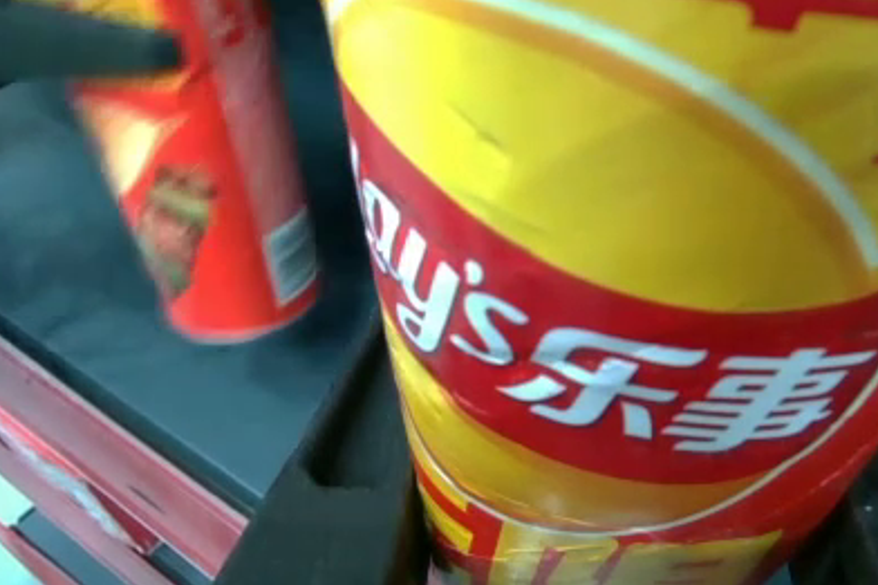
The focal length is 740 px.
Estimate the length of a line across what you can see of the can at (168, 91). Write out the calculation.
Real span ≈ 6.6 cm
Endpoints: (85, 123), (272, 52)
Span in pixels = √((272 − 85)² + (123 − 52)²) = 200 px
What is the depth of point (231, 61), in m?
0.24
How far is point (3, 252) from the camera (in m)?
0.43
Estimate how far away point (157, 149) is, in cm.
24.8
